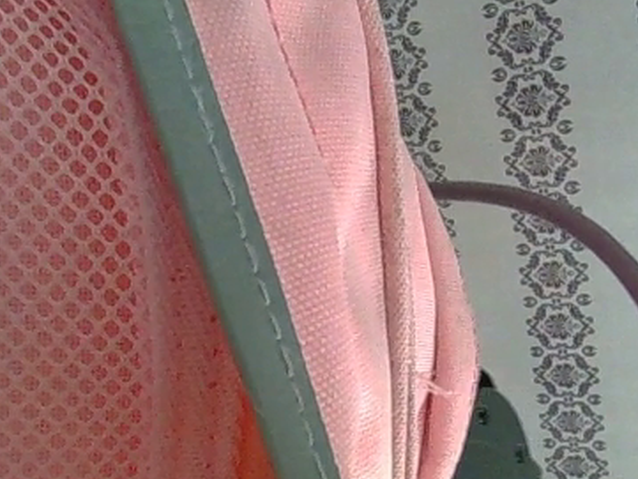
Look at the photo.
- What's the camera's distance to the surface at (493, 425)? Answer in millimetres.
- 226 mm.
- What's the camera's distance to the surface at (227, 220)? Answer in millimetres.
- 77 mm.
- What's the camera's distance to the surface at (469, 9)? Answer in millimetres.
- 683 mm.
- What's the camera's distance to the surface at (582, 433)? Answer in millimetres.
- 766 mm.
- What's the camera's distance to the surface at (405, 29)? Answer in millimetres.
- 717 mm.
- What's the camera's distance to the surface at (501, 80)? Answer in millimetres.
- 689 mm.
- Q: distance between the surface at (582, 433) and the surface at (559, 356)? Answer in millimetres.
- 101 mm.
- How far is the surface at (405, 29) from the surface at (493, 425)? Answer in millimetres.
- 562 mm.
